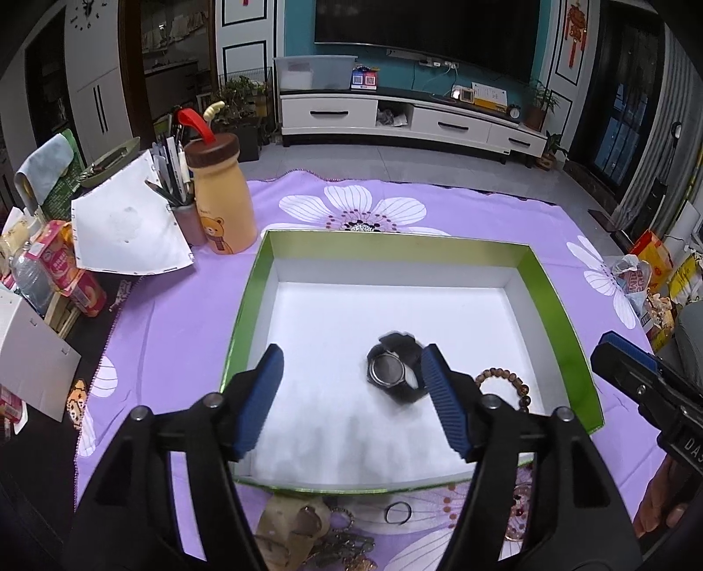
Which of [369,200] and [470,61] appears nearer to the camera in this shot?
[369,200]

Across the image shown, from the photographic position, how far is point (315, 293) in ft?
0.923

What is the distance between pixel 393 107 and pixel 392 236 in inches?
68.67

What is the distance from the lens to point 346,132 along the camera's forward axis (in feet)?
5.150

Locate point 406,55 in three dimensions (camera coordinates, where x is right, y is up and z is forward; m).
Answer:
(0.388, 1.581, 1.400)

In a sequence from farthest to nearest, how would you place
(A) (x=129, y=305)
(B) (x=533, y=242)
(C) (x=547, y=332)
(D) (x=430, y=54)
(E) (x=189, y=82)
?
(E) (x=189, y=82)
(D) (x=430, y=54)
(B) (x=533, y=242)
(A) (x=129, y=305)
(C) (x=547, y=332)

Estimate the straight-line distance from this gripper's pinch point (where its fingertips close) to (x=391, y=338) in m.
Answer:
0.070

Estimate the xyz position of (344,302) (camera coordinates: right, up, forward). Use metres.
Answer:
(-0.007, -0.025, 0.276)

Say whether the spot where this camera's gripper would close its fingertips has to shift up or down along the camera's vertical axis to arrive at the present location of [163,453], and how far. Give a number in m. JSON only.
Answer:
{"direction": "down", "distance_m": 0.019}

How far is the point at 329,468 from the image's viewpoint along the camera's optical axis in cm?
16.9

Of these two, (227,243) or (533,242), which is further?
(533,242)

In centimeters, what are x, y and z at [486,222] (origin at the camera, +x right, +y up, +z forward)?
(22.3, 9.2, 40.0)

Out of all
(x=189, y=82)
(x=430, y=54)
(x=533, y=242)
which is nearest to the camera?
(x=533, y=242)

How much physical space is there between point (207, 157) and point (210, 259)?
0.433 feet

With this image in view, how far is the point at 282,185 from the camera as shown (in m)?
0.418

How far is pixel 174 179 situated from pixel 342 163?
51.89 inches

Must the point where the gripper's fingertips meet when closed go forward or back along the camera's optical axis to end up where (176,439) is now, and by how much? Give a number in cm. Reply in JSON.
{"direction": "back", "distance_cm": 7.3}

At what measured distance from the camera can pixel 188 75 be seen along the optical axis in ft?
7.289

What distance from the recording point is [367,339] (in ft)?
0.819

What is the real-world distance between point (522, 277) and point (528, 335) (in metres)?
0.066

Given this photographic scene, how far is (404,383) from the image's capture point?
211 mm

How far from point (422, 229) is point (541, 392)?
0.266 m

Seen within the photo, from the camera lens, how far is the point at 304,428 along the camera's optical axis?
0.628ft

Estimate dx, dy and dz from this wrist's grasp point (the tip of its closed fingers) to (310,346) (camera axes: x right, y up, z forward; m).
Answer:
(-0.037, -0.028, 0.111)

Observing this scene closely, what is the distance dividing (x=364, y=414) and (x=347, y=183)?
36.7 centimetres

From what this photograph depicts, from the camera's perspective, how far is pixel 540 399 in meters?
0.201

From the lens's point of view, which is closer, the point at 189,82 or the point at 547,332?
the point at 547,332
